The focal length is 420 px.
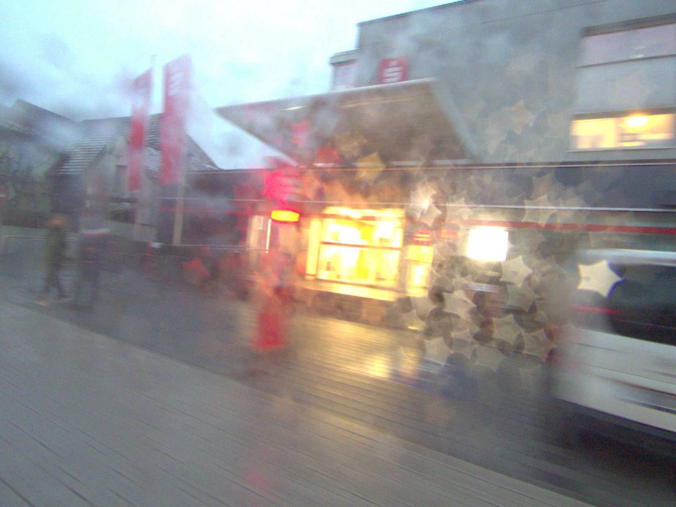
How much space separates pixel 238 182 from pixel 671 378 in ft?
46.6

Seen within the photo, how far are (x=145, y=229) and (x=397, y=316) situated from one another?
17685 mm

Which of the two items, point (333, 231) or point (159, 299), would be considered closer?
point (159, 299)

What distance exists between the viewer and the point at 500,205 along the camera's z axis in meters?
11.1

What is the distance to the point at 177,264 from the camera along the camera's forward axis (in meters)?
12.5

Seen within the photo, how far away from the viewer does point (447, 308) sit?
29.5ft

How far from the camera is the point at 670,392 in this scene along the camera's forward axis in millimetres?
3150

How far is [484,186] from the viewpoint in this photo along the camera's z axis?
445 inches

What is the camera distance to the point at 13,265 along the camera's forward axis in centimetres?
1263

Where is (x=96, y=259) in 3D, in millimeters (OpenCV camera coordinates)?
(-4154, 101, 7053)

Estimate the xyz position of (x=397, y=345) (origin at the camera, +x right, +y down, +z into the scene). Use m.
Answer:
(1.02, 1.53, 7.18)

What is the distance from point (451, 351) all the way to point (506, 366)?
931 millimetres

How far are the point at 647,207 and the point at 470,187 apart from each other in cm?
393

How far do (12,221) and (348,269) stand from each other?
13.9 meters

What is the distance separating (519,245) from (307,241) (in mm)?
6283

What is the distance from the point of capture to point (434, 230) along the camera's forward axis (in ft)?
38.8

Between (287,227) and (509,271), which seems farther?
(509,271)

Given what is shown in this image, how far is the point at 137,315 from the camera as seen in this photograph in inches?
283

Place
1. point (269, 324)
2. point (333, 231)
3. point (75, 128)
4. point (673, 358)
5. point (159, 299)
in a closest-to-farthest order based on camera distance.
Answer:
point (673, 358) → point (269, 324) → point (159, 299) → point (333, 231) → point (75, 128)

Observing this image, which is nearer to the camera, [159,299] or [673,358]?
[673,358]

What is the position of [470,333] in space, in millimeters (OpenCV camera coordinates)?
(2764, 1605, 8753)

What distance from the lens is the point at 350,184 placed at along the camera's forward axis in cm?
1310

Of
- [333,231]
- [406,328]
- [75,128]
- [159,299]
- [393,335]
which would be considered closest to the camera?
[393,335]
